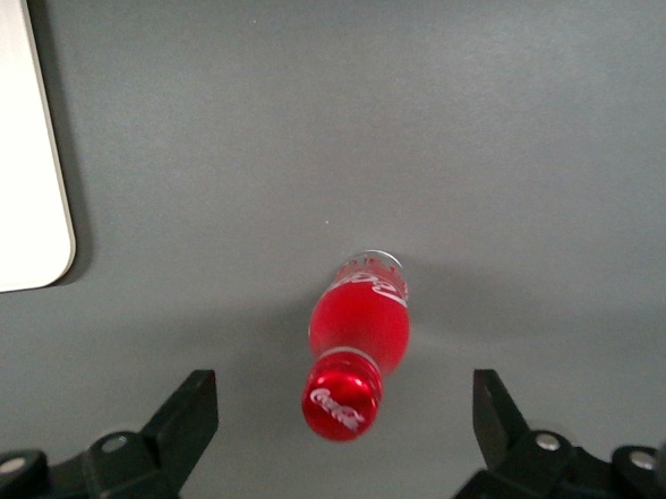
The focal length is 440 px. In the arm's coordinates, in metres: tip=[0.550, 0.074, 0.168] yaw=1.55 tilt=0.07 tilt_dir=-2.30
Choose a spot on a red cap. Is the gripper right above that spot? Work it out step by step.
Red cap: at (343, 390)
Spot straight below the gripper: (340, 377)
Offset right in the picture ≈ 0.002 m
Offset up in the picture ≈ 0.000 m
Picture right, in the arm's axes = (cos(yaw), sin(yaw)) = (cos(1.55), sin(1.55)) = (0.021, 1.000)
Picture up, in the arm's axes = (-sin(yaw), cos(yaw)) = (-1.000, 0.021)
Move = offset right * picture right + offset up * picture up = 0.002 * (0.021, 1.000) + 0.000 * (-1.000, 0.021) = (0.000, 0.002) m
Target = tip + move = (0.550, 0.074) + (0.000, 0.002) = (0.550, 0.076) m
Distance to move = sqrt(0.000^2 + 0.002^2) = 0.002 m
Lined up (within 0.02 m)? 0.002 < 0.02, so yes
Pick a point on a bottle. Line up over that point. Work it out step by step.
Bottle: at (358, 324)
Spot straight below the gripper: (340, 377)
Offset right in the picture ≈ 0.003 m
Offset up in the picture ≈ 0.007 m
Picture right, in the arm's axes = (cos(yaw), sin(yaw)) = (cos(1.55), sin(1.55)) = (0.021, 1.000)
Picture up, in the arm's axes = (-sin(yaw), cos(yaw)) = (-1.000, 0.021)
Move = offset right * picture right + offset up * picture up = 0.003 * (0.021, 1.000) + 0.007 * (-1.000, 0.021) = (-0.007, 0.003) m
Target = tip + move = (0.550, 0.074) + (-0.007, 0.003) = (0.543, 0.077) m
Distance to move = sqrt((-0.007)^2 + 0.003^2) = 0.008 m
Already lined up (within 0.02 m)? 0.008 < 0.02, so yes
